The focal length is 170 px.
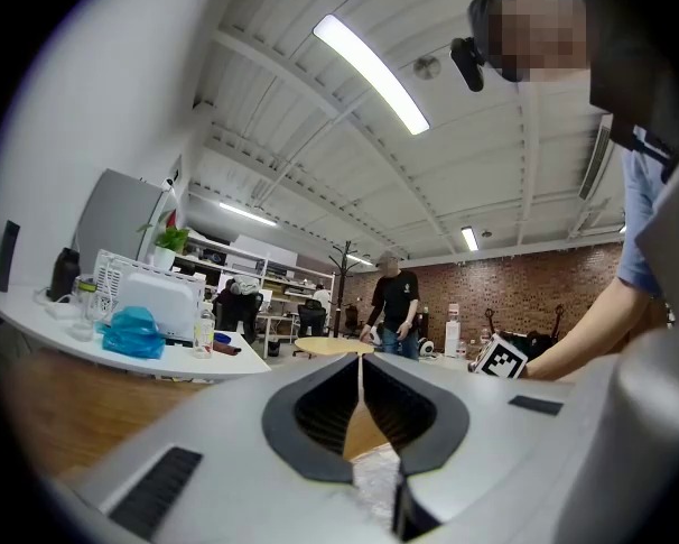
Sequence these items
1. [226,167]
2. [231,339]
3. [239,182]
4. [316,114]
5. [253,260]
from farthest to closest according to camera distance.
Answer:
[253,260] > [239,182] > [226,167] > [316,114] > [231,339]

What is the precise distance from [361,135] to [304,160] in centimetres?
96.8

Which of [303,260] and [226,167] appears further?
[303,260]

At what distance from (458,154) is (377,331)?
3469mm

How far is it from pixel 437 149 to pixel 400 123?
21.43 inches

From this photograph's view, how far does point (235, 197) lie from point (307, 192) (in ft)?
5.382

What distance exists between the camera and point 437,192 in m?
2.174

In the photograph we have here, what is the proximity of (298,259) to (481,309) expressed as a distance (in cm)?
471.2

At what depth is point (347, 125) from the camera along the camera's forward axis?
132.3 cm

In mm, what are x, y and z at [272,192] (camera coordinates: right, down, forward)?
(-1203, -1404, 2766)

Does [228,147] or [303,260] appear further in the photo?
[303,260]

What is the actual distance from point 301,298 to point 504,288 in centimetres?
457.4

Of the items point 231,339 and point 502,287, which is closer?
point 231,339

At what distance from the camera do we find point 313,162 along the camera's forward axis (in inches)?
81.45

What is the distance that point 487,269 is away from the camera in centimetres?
303.4

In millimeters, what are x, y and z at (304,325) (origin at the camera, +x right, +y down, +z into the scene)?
(-577, 870, 2663)

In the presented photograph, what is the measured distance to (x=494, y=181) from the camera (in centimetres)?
158.4

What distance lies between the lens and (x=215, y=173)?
2318mm

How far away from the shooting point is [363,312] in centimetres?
503.9

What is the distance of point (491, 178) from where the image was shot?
157.6cm

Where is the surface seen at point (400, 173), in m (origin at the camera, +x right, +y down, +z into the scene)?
(0.765, -1.276, 1.897)

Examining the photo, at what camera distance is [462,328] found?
323.9 centimetres

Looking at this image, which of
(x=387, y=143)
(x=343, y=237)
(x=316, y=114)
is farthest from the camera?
(x=343, y=237)
